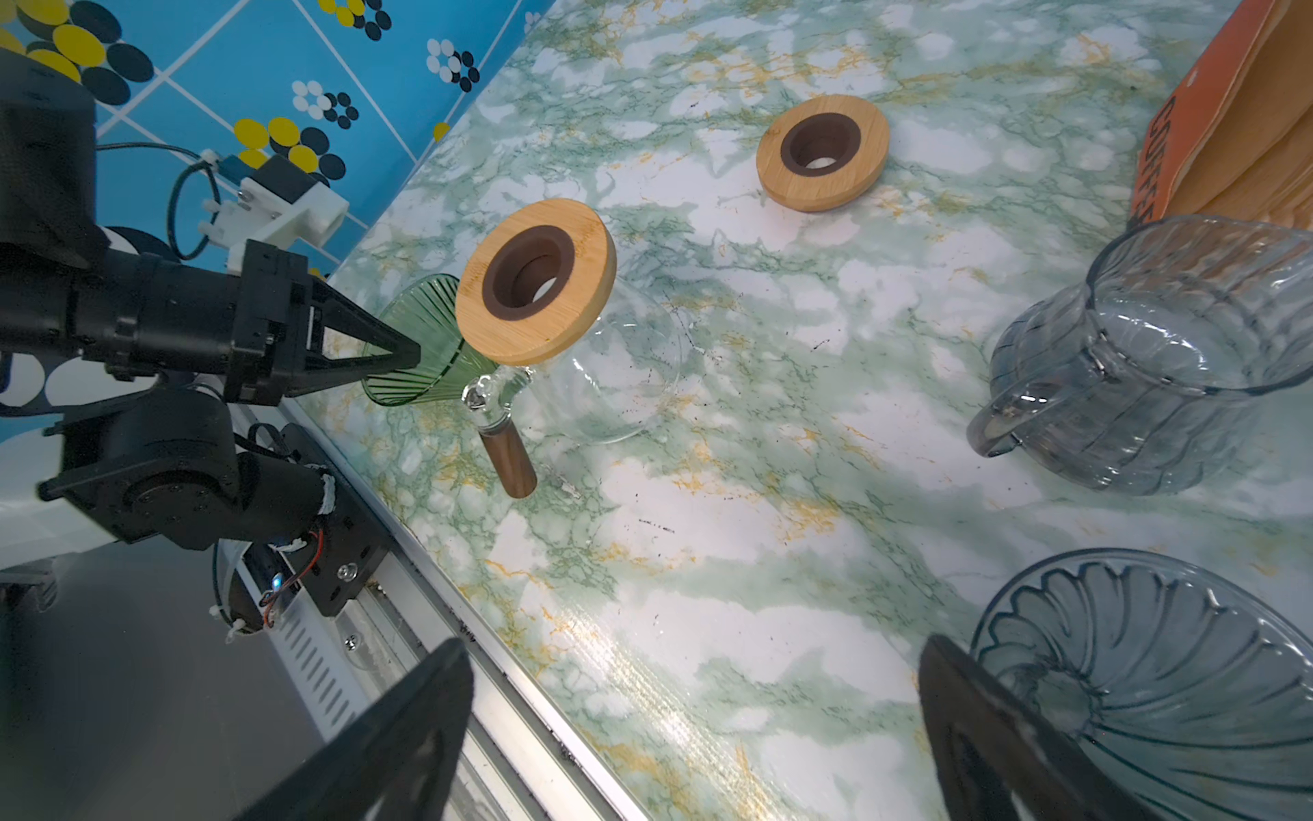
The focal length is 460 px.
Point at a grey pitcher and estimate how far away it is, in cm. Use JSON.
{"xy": [1137, 369], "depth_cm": 17.8}
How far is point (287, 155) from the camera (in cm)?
53.3
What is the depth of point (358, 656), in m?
0.343
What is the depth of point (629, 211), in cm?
43.0
